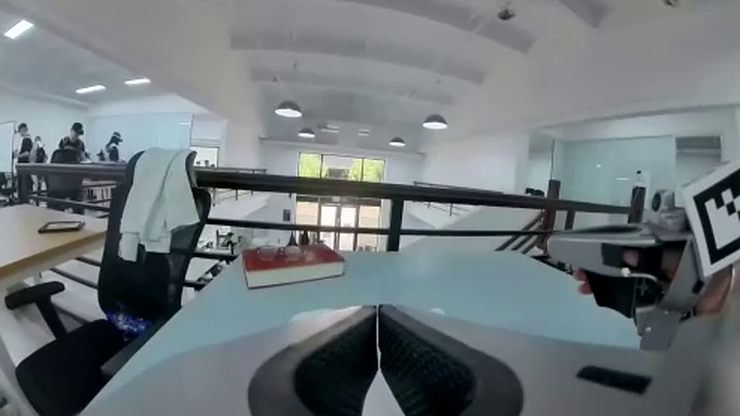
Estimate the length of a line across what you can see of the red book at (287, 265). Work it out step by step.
Physical span ≈ 27.2 cm
Opposite edges: (242, 269), (344, 261)
Apparent span = √((344 − 242)² + (269 − 261)²) = 102 px
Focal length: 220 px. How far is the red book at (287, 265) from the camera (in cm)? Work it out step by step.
Distance = focal length × physical span / apparent span = 220 × 27.2 / 102 = 58.7 cm
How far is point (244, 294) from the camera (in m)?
0.455
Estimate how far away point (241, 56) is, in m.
3.876
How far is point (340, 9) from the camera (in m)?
2.934
